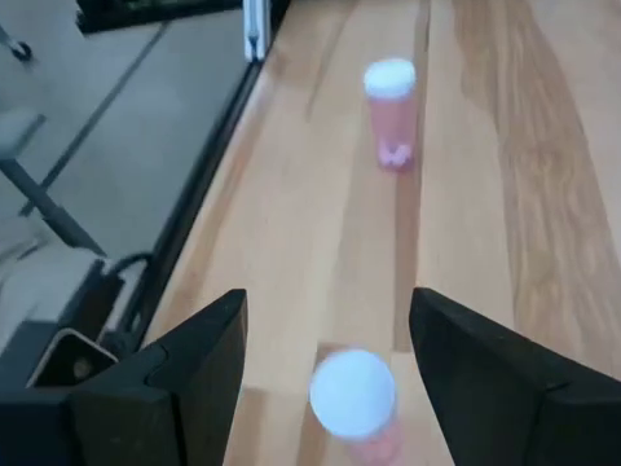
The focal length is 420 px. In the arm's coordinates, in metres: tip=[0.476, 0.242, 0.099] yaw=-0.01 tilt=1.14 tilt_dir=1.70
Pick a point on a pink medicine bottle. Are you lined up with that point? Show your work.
Pink medicine bottle: pixel (353, 392)
Spot straight below the gripper: (356, 364)
Error right in the picture: about -0.002 m
Error up in the picture: about -0.009 m
Picture right, in the arm's axes = (cos(yaw), sin(yaw)) = (cos(-0.01), sin(-0.01)) = (1.000, -0.010)
Picture up, in the arm's axes = (-sin(yaw), cos(yaw)) = (0.010, 1.000)
Move = error right * picture right + error up * picture up = -0.002 * (1.000, -0.010) + (-0.009) * (0.010, 1.000) = (-0.002, -0.009) m
Target = tip + move = (0.476, 0.242) + (-0.002, -0.009) = (0.474, 0.233) m
Length of the move = sqrt((-0.002)^2 + (-0.009)^2) = 0.009 m
Lined up (within 0.02 m)? 0.009 < 0.02, so yes
